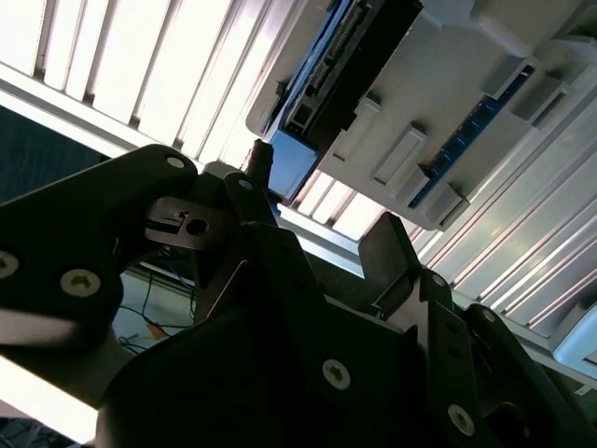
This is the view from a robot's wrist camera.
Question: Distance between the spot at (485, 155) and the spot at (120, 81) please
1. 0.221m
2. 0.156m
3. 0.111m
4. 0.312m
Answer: 4.

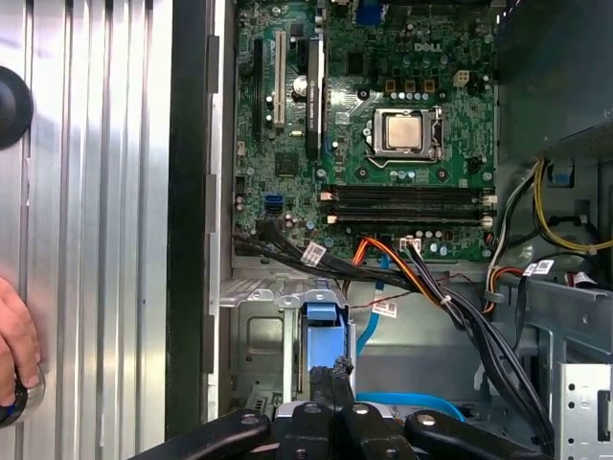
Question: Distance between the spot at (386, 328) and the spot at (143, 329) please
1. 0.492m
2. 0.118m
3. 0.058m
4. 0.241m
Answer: 4.

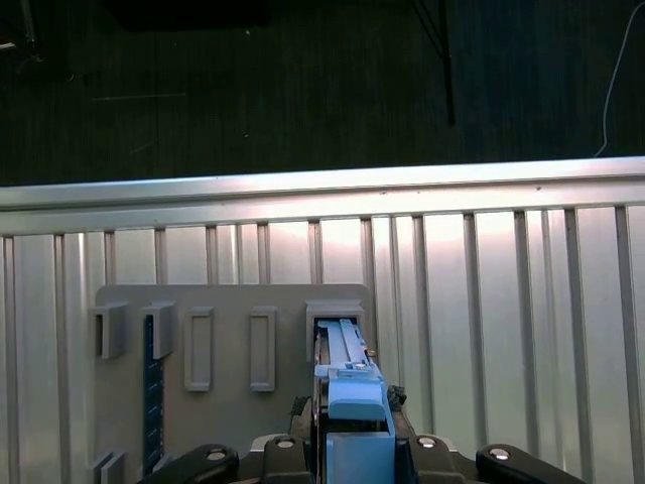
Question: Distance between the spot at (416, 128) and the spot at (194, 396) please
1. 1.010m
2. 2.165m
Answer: 1.

